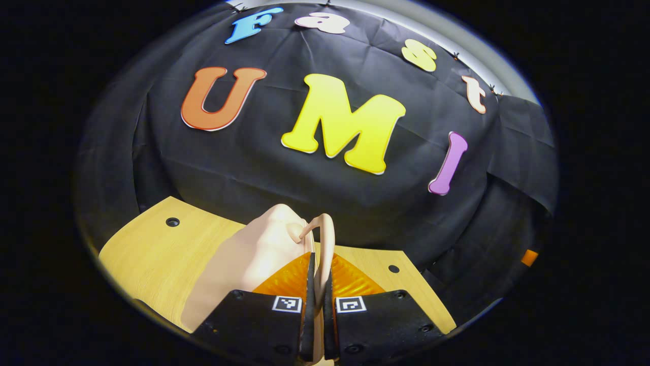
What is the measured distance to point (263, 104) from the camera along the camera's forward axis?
0.398 metres

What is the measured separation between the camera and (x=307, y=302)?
66mm

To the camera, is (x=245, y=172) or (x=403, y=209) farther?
(x=403, y=209)

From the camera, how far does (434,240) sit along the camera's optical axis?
2.099ft

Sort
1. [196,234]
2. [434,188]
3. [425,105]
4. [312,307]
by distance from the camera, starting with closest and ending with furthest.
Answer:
[312,307] < [196,234] < [425,105] < [434,188]

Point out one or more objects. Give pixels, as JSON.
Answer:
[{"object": "pale beige suitcase", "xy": [253, 249]}, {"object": "wooden table", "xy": [153, 249]}]

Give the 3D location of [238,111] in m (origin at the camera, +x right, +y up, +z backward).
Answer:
(-0.256, 0.257, -0.392)

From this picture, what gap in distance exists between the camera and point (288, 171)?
462 millimetres

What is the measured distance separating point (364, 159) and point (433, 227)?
517mm

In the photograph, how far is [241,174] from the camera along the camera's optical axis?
446mm

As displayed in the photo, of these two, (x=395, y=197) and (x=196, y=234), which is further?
(x=395, y=197)

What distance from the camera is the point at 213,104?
0.367 m

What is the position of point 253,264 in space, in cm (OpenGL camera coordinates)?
(-5.7, -7.2, -10.9)

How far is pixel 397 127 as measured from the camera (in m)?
0.465

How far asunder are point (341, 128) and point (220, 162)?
38.8 centimetres

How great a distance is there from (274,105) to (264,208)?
358 mm

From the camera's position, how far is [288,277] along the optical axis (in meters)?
0.093

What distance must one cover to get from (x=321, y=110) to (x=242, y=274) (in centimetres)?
46.4
